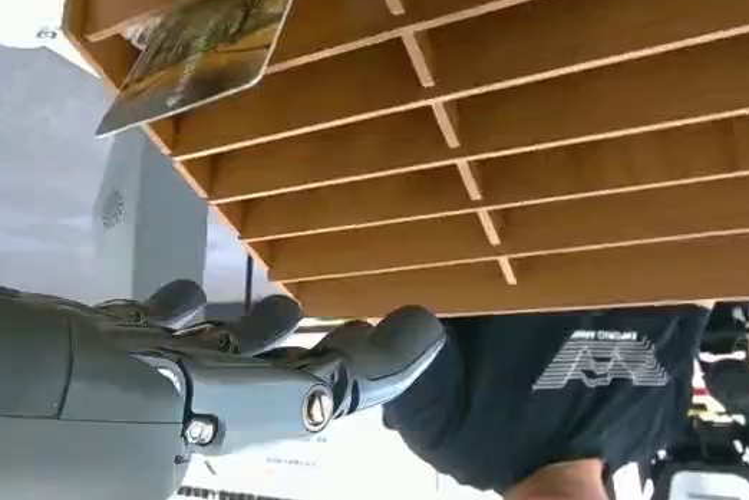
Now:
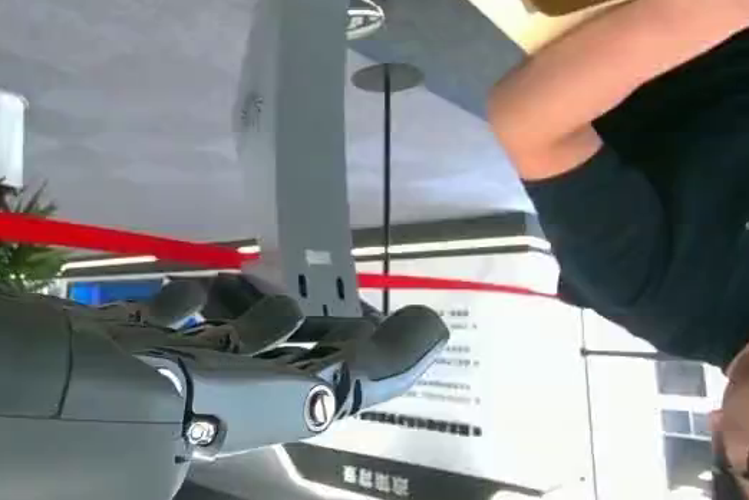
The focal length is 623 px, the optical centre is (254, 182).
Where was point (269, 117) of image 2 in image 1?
[130, 222]
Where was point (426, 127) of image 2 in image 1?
hidden
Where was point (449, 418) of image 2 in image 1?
[306, 499]
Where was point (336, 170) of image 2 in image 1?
[194, 276]
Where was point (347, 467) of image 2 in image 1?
out of view
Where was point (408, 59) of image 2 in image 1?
hidden
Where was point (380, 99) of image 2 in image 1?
hidden
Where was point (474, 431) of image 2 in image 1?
out of view
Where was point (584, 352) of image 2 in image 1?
hidden
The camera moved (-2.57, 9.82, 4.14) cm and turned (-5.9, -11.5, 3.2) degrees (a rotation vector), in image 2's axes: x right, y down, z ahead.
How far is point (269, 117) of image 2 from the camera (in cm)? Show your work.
Same point in image 1: (130, 222)
Lens distortion: small
Corrected for the turn = (130, 222) rotated by (5.9, 11.5, -3.2) degrees = (257, 161)
Shift in y = 161 - 117 = 44 px
Pixels from centre = 161 - 182 = -21 px
Depth = (focal length · move down - pixels from centre · move ahead) / shift = (623 · 9.82 - (-21) · 4.14) / 44 = (6117.86 - (-86.94)) / 44 = 6204.8 / 44 = 141.0 cm
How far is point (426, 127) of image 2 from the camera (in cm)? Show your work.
Same point in image 1: hidden, so can't triangulate
Estimated depth ≈ 319.4 cm
